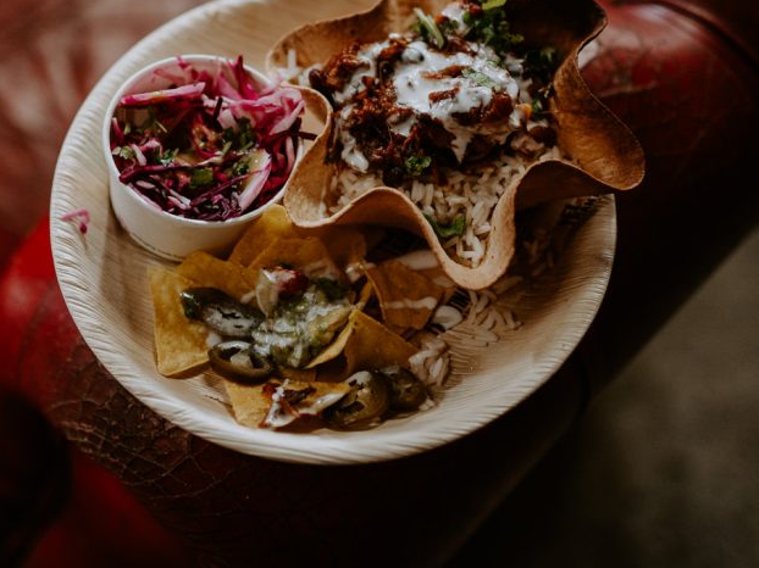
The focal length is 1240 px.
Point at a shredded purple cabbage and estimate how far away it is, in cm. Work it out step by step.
Location: (209, 140)
Endpoints: (111, 150), (302, 133)
Apparent size = sqrt((302 - 111)^2 + (150 - 133)^2) = 192 px
True size: about 6.9 cm
Depth = focal length * true size / apparent size = 1240 * 6.9 / 192 = 44.6 cm
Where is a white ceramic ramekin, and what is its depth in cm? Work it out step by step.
Location: (145, 210)
Endpoints: (158, 62), (179, 260)
Apparent size = sqrt((179 - 158)^2 + (260 - 62)^2) = 199 px
True size: about 7.1 cm
Depth = focal length * true size / apparent size = 1240 * 7.1 / 199 = 44.2 cm
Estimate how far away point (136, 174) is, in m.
0.433
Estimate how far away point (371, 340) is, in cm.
42.8
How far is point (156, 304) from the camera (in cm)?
43.2
